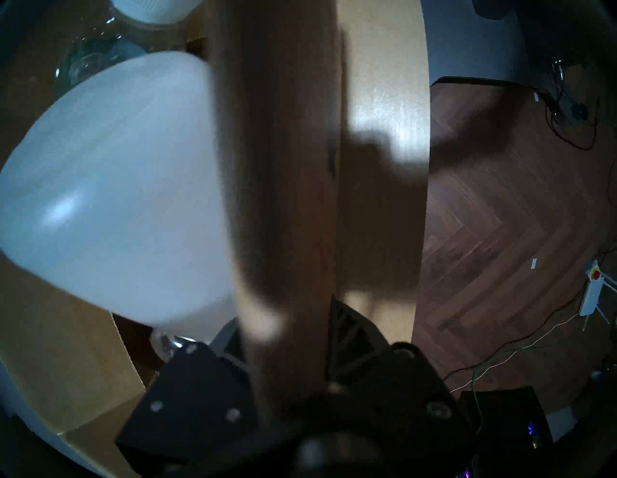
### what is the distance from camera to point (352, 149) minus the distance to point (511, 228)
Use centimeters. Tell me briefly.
Just about -67.3 centimeters.

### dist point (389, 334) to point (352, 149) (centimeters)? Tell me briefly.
About 15.6 centimeters.

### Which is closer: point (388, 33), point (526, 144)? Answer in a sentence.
Point (388, 33) is in front.

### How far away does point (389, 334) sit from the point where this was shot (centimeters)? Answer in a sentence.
I'd estimate 19.9 centimeters.

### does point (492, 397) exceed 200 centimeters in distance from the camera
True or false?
False.

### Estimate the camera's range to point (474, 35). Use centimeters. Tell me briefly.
56.5 centimeters from the camera.

